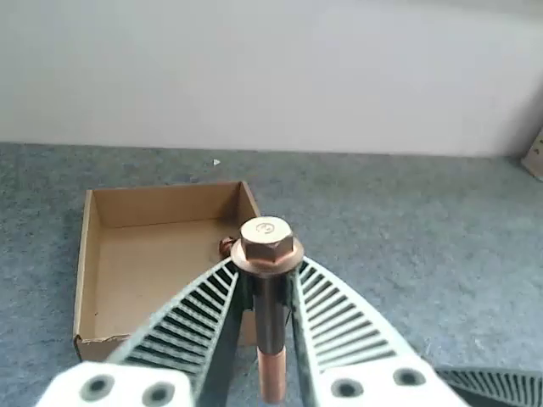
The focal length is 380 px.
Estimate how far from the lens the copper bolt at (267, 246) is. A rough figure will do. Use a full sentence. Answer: The camera sees the copper bolt at (267, 246) at a depth of 11 centimetres.
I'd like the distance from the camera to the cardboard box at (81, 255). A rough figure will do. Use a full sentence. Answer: From where the picture was taken, the cardboard box at (81, 255) is about 29 centimetres away.
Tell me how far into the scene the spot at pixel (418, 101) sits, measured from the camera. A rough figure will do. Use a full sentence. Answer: The picture puts the spot at pixel (418, 101) at a depth of 54 centimetres.
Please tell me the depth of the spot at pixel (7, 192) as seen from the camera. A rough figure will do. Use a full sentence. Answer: The z-distance from the camera to the spot at pixel (7, 192) is 40 centimetres.
